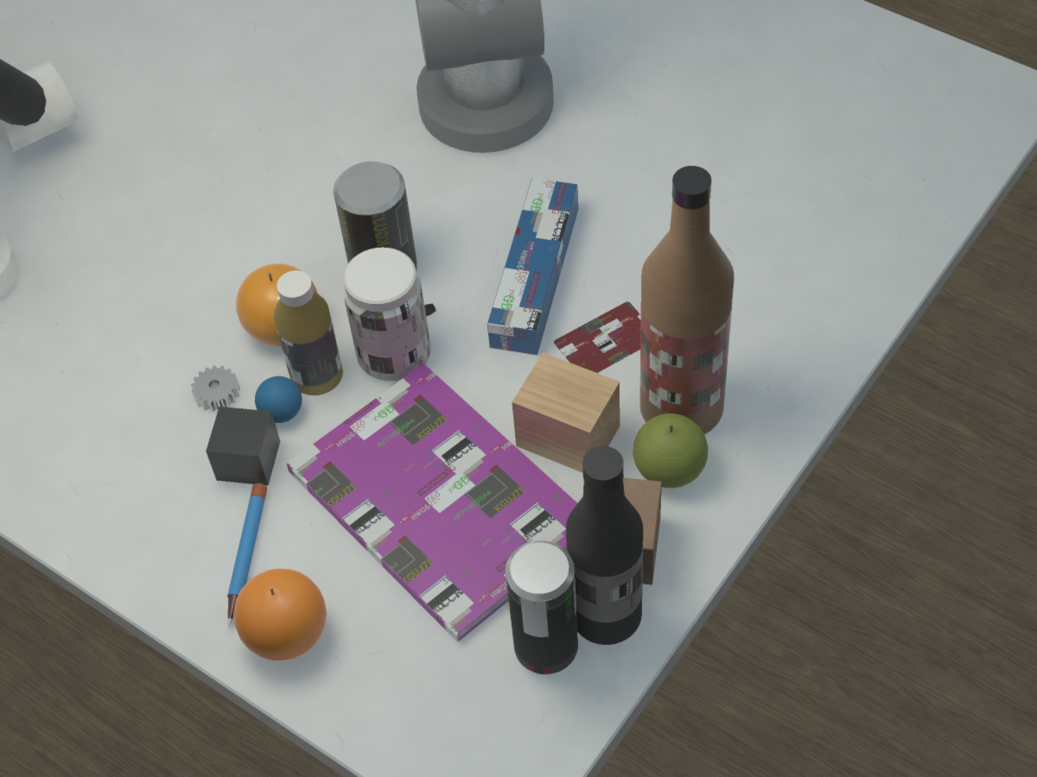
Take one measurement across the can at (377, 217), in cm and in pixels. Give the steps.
True size ≈ 6.4 cm
Edges: (340, 224), (409, 213)
Size in pixels = √((409 - 340)² + (224 - 213)²) = 70 px
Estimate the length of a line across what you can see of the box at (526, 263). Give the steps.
True size ≈ 5.2 cm
Edges: (507, 258), (560, 273)
Size in pixels = √((560 - 507)² + (273 - 258)²) = 55 px
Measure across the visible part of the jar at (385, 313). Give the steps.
True size ≈ 6.7 cm
Edges: (349, 321), (424, 306)
Size in pixels = √((424 - 349)² + (321 - 306)²) = 76 px
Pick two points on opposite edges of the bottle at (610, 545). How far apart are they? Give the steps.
True size ≈ 5.8 cm
Edges: (567, 545), (642, 545)
Size in pixels = 642 - 567 = 75 px
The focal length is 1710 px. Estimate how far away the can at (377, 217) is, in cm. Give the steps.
Depth = focal length × true size / size in pixels = 1710 × 6.4 / 70 = 156.3 cm
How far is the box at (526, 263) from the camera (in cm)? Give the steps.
Depth = focal length × true size / size in pixels = 1710 × 5.2 / 55 = 161.7 cm
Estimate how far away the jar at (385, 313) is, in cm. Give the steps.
Depth = focal length × true size / size in pixels = 1710 × 6.7 / 76 = 150.8 cm
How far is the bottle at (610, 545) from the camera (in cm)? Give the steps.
Depth = focal length × true size / size in pixels = 1710 × 5.8 / 75 = 132.2 cm
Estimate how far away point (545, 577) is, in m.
1.30
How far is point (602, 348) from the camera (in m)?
1.59
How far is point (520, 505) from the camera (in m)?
1.49
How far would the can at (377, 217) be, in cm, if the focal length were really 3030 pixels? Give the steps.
Depth = focal length × true size / size in pixels = 3030 × 6.4 / 70 = 277.0 cm
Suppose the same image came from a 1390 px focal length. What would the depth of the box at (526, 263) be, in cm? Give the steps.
Depth = focal length × true size / size in pixels = 1390 × 5.2 / 55 = 131.4 cm
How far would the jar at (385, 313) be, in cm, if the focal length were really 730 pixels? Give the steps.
Depth = focal length × true size / size in pixels = 730 × 6.7 / 76 = 64.4 cm
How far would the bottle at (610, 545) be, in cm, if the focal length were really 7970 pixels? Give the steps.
Depth = focal length × true size / size in pixels = 7970 × 5.8 / 75 = 616.3 cm
